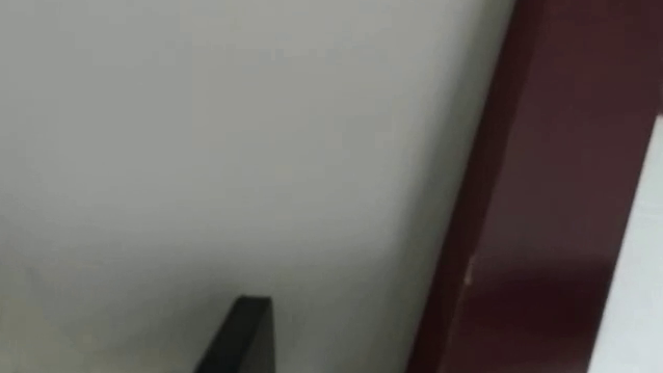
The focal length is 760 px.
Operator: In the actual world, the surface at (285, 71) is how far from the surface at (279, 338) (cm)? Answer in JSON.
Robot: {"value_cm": 5.3}
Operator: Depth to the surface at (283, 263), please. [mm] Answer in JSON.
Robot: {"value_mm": 151}
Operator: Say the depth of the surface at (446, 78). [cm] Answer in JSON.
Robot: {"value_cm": 16.3}
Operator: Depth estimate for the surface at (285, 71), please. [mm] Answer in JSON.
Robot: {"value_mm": 150}
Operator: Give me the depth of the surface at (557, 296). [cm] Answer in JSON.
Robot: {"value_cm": 16.1}
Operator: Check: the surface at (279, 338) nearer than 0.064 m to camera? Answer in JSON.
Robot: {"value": false}
